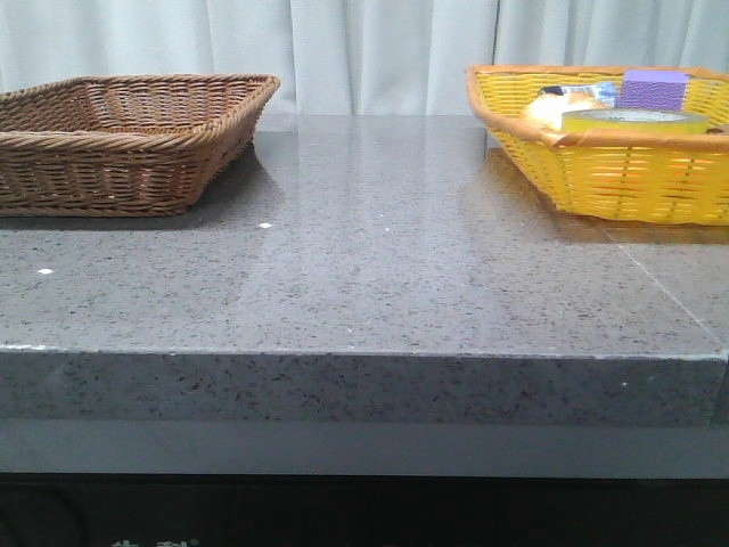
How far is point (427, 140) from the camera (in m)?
0.859
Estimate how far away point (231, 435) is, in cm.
29.4
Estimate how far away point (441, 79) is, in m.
0.814
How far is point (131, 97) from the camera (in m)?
0.663
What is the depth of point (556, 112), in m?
0.581
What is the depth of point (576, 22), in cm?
82.4
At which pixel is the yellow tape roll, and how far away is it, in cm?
(604, 117), 51.0 cm
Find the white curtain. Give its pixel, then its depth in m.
(326, 57), 0.799 m
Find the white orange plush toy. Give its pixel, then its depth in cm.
(546, 109), 58.3 cm
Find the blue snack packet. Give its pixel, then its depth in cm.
(604, 94), 63.3 cm
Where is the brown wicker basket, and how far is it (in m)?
(83, 145), 0.352 m
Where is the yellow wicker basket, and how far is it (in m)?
(641, 173), 0.344 m
